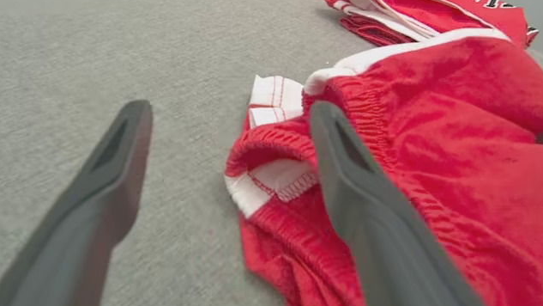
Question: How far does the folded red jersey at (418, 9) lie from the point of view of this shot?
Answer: 35.8 centimetres

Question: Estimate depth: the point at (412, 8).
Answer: 35.6 centimetres

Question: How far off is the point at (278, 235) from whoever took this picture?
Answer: 17.5 centimetres

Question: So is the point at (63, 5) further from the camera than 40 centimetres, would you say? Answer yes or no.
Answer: no

